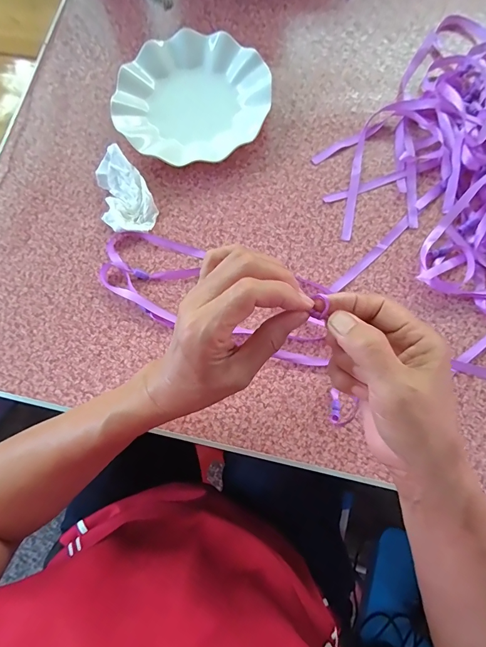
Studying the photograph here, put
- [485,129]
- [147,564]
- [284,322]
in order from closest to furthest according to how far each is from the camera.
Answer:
1. [284,322]
2. [147,564]
3. [485,129]

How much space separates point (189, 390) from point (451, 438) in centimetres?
16.8

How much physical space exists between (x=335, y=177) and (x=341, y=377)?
0.27 meters

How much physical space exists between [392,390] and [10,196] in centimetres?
46.4

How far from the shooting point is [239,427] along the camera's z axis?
0.36 m

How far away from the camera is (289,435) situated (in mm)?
354

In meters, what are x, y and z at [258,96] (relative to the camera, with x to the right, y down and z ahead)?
(0.018, -0.269, 0.424)

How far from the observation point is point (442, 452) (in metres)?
0.21

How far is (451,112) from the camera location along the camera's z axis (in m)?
0.40

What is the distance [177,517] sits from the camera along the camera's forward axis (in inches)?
14.30

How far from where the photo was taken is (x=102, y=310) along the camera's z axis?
0.39 metres

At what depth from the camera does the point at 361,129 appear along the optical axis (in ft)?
1.41

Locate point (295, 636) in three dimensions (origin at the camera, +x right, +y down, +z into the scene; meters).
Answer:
(0.037, 0.221, 0.253)

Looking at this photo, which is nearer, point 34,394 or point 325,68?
point 34,394

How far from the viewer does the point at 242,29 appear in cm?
46.9

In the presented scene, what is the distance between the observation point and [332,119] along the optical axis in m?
0.43

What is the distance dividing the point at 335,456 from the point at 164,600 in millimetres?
186

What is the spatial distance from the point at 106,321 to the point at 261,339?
0.22 m

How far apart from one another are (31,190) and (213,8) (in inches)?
13.40

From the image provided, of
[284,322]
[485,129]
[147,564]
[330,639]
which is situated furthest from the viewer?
[485,129]

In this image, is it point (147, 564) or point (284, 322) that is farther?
point (147, 564)

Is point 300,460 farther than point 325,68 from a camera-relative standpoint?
No

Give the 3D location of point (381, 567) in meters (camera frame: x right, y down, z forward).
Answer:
(0.236, 0.415, 0.608)
